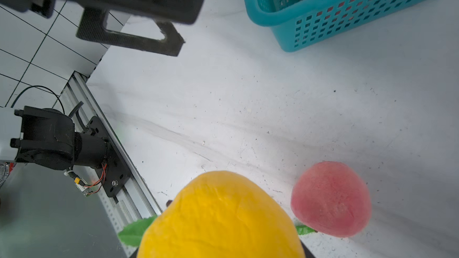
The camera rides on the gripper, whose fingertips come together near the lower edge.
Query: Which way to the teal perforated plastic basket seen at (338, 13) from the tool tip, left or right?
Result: right
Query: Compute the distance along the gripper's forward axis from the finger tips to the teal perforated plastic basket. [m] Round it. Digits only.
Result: 0.19
